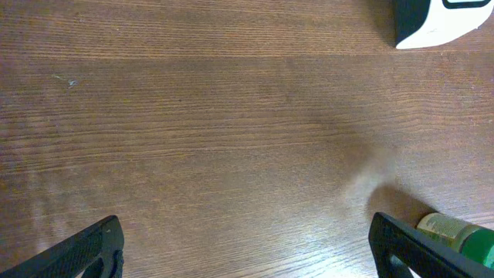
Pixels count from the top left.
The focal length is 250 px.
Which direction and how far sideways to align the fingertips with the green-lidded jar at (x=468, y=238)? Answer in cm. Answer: right by 25.2 cm
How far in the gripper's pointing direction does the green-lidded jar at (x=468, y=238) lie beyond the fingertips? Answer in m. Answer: about 0.134 m
